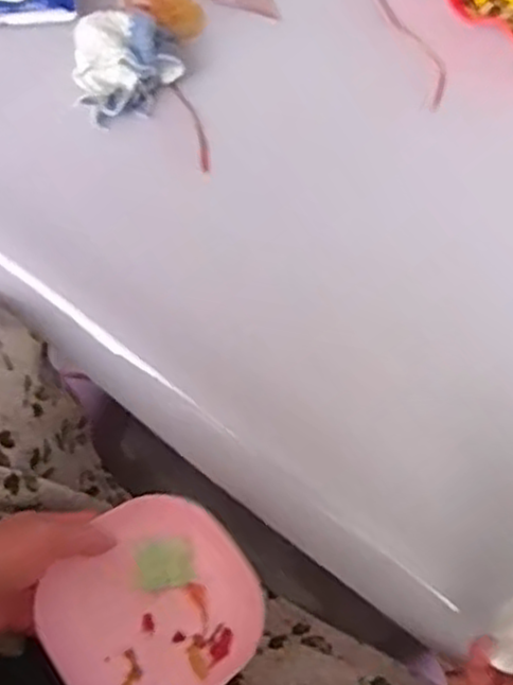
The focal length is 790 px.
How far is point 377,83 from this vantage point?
623mm

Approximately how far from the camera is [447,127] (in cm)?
61.9

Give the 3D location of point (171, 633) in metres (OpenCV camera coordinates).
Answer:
(-0.054, 0.184, 0.499)

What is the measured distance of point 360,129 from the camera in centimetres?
63.5

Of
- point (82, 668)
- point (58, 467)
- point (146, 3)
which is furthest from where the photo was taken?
point (146, 3)

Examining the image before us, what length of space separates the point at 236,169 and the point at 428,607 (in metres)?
0.37

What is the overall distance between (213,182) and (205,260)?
6.9 centimetres

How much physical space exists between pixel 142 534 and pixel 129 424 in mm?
450

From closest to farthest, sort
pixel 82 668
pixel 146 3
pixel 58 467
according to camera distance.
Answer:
1. pixel 82 668
2. pixel 58 467
3. pixel 146 3

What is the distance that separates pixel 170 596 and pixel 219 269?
29.4 cm

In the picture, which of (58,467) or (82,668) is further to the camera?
(58,467)

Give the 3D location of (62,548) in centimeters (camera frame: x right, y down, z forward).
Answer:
(-11.7, 12.4, 47.3)

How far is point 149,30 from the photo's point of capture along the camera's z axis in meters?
0.59

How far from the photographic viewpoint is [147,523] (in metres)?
0.52

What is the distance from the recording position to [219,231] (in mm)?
682

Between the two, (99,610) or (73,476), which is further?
(73,476)

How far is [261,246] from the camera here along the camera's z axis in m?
0.68

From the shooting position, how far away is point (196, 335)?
0.71 meters

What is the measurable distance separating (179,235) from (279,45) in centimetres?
17.7

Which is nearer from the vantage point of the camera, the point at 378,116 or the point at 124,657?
the point at 124,657

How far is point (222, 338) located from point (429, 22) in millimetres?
305

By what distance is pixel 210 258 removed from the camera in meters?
0.69

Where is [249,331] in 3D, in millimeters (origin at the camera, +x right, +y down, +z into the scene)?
(-6, -10, 688)
